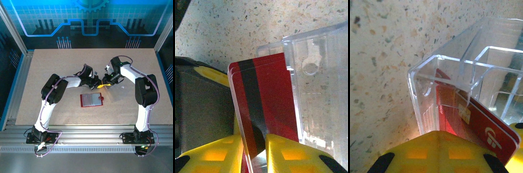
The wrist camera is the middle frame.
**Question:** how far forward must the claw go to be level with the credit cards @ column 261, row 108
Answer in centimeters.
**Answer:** approximately 0.5 centimeters

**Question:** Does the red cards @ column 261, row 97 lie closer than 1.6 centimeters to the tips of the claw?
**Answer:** no

